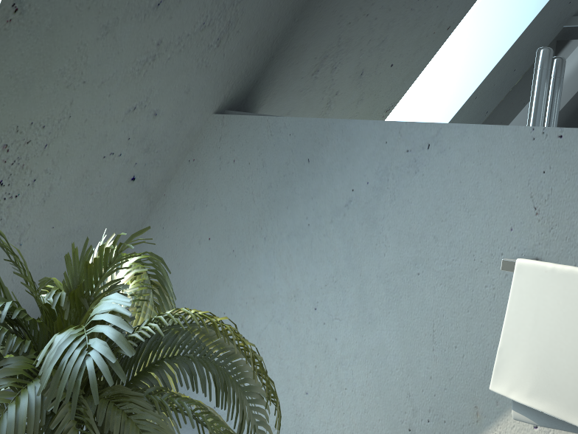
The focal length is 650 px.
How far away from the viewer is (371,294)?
214 cm

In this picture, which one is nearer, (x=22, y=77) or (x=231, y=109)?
(x=22, y=77)

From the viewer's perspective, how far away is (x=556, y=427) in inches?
63.4

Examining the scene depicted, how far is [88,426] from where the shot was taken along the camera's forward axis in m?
1.19

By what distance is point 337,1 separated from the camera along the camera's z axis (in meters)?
2.38

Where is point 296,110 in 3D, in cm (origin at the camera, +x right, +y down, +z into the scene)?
(3, -40, 249)

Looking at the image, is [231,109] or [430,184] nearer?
[430,184]

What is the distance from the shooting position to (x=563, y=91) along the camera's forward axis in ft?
6.19

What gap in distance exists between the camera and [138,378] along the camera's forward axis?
1503 millimetres

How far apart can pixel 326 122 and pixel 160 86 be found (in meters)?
0.59

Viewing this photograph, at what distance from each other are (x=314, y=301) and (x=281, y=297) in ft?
0.48

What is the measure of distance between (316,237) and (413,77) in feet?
2.06

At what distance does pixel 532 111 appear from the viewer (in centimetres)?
186

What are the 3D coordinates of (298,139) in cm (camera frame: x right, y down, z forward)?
(3, -27, 233)

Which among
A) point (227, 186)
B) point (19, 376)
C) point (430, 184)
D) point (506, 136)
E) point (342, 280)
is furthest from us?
point (227, 186)

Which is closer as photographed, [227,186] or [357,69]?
[357,69]

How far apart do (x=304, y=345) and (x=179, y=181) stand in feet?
2.89

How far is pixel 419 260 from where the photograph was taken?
204 centimetres

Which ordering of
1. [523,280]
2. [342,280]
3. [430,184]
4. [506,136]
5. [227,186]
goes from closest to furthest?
[523,280] → [506,136] → [430,184] → [342,280] → [227,186]

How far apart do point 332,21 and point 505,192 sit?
0.94m

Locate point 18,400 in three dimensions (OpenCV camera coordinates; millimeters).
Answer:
(-484, 329, 1176)

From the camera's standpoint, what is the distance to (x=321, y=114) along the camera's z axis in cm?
242

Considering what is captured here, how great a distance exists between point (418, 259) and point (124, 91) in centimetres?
112
